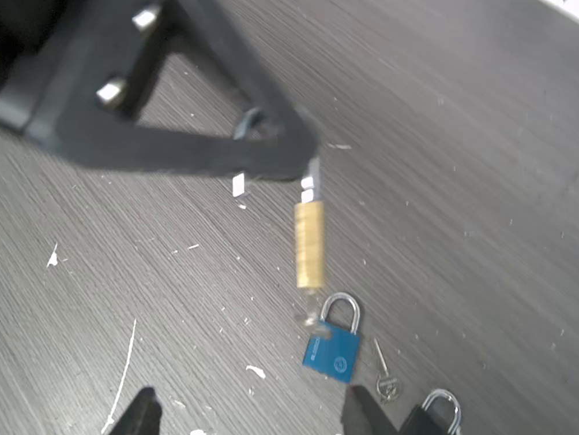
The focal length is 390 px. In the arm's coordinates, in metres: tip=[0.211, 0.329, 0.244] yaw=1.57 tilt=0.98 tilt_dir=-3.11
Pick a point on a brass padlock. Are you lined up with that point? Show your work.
Brass padlock: at (311, 244)
Where the gripper would land if lowered straight down: (265, 415)
Error right in the picture ≈ 0.020 m
Error up in the picture ≈ 0.045 m
Picture right, in the arm's axes = (cos(yaw), sin(yaw)) = (cos(1.57), sin(1.57)) = (0.001, 1.000)
Picture up, in the arm's axes = (-sin(yaw), cos(yaw)) = (-1.000, 0.001)
Move = error right * picture right + error up * picture up = 0.020 * (0.001, 1.000) + 0.045 * (-1.000, 0.001) = (-0.045, 0.020) m
New position = tip + move = (0.211, 0.329) + (-0.045, 0.020) = (0.166, 0.349) m
Length of the move = sqrt((-0.045)^2 + 0.020^2) = 0.049 m
Lined up (within 0.02 m)? 0.049 >= 0.02, so no
